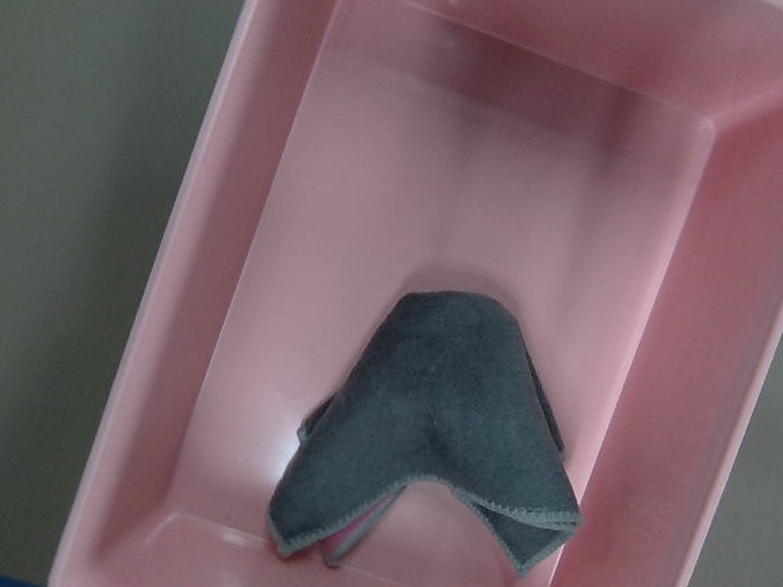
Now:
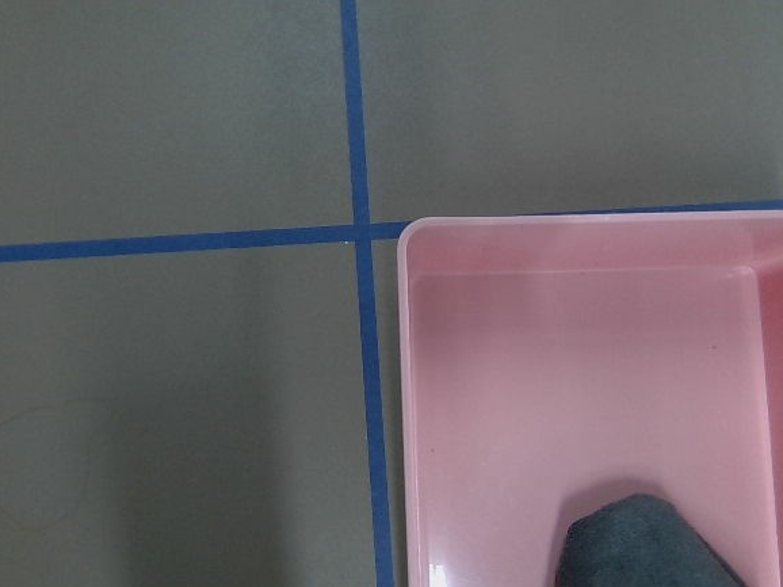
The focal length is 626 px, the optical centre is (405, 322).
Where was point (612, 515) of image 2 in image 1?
[448, 299]
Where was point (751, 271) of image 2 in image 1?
[711, 126]
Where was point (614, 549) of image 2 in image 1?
[432, 327]
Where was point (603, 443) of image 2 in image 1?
[477, 238]
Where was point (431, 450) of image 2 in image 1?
[295, 169]
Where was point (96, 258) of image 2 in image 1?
out of view
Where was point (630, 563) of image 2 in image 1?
[441, 343]
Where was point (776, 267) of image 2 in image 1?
[738, 122]
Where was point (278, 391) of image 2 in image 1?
[159, 40]
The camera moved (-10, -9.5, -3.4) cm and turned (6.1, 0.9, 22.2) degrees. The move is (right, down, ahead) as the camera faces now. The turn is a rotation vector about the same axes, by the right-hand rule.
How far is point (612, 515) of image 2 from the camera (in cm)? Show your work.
In image 1: (448, 299)
Lens distortion: small
Corrected for the turn = (448, 299) rotated by (-6.1, -0.9, -22.2) degrees = (439, 351)
Shift in x = 439 - 612 = -173 px
Pixels from centre = 439 - 405 = 34 px
Depth = (focal length * move right - pixels from centre * move ahead) / shift = (626 * (-10) - 34 * (-3.4)) / (-173) = (-6260 - (-115.6)) / (-173) = -6144.4 / (-173) = 35.5 cm
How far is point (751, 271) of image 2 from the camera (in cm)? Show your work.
In image 1: (711, 126)
Lens distortion: small
Corrected for the turn = (711, 126) rotated by (-6.1, -0.9, -22.2) degrees = (609, 103)
Shift in y = 103 - 271 = -168 px
Pixels from centre = 103 - 322 = -219 px
Depth = (focal length * move down - pixels from centre * move ahead) / shift = (626 * (-9.5) - (-219) * (-3.4)) / (-168) = (-5947 - 744.6) / (-168) = -6691.6 / (-168) = 39.8 cm
